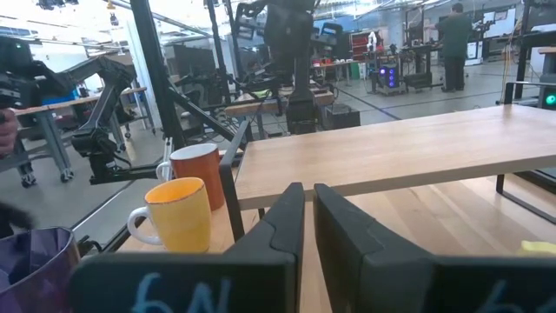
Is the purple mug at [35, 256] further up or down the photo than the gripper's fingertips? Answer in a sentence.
The purple mug at [35, 256] is further down in the photo.
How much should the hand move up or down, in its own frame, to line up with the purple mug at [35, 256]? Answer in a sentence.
For the arm to point straight at the purple mug at [35, 256], its up/down shift in the tool frame is 0.101 m down.
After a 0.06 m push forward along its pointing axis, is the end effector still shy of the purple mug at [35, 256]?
Yes.
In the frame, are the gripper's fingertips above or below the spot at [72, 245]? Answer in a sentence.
In the frame, the gripper's fingertips are above the spot at [72, 245].
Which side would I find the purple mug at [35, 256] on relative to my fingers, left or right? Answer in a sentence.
Relative to the gripper, the purple mug at [35, 256] is on the left.
